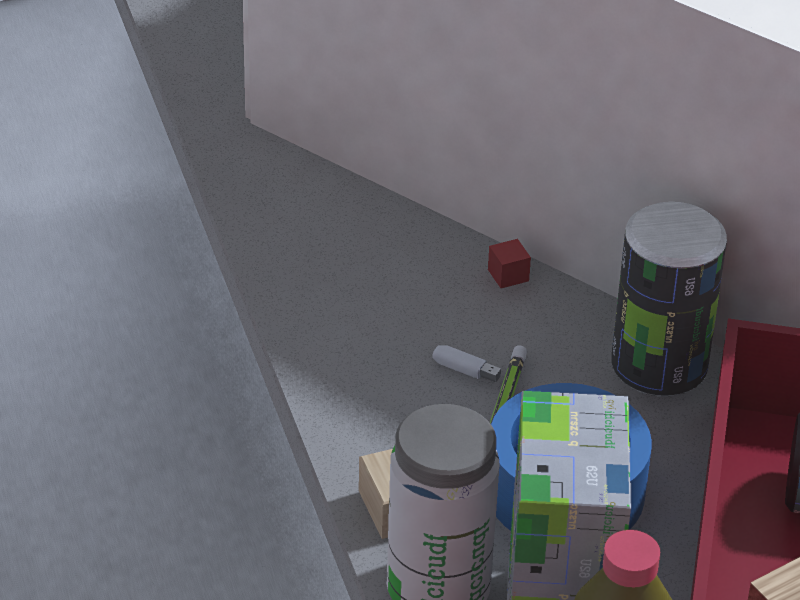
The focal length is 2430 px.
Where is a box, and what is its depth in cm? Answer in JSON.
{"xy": [567, 491], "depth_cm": 135.1}
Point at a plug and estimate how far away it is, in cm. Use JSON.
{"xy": [465, 363], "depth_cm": 164.3}
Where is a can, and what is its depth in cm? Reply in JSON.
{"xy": [667, 298], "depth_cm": 157.5}
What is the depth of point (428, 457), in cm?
140.2
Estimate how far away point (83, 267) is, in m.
2.887
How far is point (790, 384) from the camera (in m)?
1.604
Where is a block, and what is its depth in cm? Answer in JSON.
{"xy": [509, 263], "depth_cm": 170.5}
